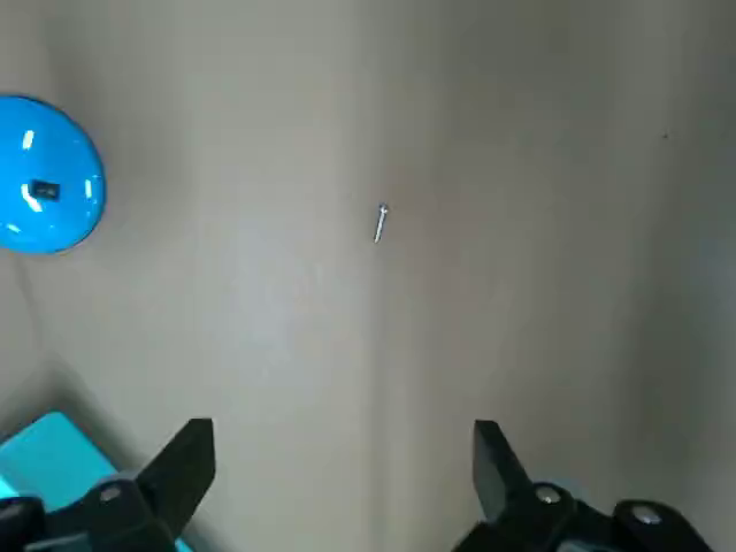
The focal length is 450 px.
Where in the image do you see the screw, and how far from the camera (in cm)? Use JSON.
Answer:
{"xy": [381, 223], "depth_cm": 42.8}

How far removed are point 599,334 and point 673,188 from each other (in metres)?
0.158

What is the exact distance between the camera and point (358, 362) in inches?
18.43

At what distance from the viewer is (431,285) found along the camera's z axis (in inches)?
17.59

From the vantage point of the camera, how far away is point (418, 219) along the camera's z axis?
16.90 inches

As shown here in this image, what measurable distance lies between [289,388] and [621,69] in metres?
0.442

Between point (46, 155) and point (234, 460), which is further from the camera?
point (234, 460)

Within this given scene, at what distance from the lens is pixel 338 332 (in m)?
0.459

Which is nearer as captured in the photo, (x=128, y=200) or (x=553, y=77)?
(x=553, y=77)

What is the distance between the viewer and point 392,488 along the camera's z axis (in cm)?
50.9

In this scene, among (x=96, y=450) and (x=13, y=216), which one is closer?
(x=13, y=216)

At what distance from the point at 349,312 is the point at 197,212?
0.176 metres

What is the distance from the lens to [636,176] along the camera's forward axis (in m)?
0.420

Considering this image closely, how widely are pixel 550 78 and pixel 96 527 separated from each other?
443mm

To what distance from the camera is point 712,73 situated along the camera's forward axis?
1.304 ft

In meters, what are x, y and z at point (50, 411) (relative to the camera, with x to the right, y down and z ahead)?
(-0.348, 0.140, 0.481)

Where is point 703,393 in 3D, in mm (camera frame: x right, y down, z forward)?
(363, 121, 481)

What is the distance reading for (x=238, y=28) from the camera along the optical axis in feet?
1.261
